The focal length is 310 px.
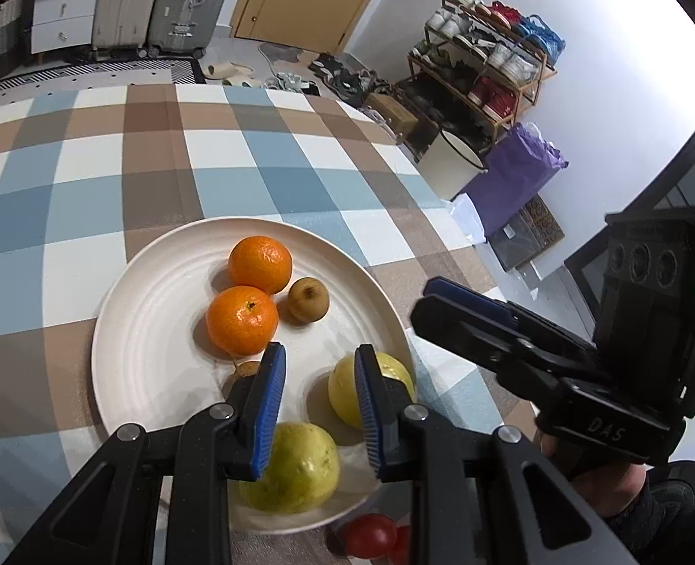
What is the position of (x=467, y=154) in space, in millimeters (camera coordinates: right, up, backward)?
(533, 548, -1210)

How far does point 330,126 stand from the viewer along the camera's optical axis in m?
0.390

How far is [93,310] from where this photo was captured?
0.142 m

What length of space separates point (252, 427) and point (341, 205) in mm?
258

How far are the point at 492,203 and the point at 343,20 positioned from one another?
1.790 meters

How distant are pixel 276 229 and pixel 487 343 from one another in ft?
0.518

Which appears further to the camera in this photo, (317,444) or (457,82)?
(457,82)

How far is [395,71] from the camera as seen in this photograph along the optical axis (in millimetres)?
1752

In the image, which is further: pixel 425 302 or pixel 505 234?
pixel 505 234

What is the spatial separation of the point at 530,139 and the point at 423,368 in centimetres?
125.4

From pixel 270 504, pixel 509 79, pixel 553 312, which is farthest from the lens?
pixel 553 312

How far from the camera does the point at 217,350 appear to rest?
0.171m

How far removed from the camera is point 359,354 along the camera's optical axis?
0.390 ft

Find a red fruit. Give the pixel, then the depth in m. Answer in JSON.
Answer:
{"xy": [371, 535], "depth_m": 0.131}

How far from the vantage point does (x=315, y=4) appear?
152.2 cm

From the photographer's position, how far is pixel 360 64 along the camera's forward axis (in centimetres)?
194.3

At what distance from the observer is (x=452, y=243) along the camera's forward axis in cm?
37.3

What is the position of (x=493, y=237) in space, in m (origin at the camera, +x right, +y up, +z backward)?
(0.713, 0.212, -1.390)
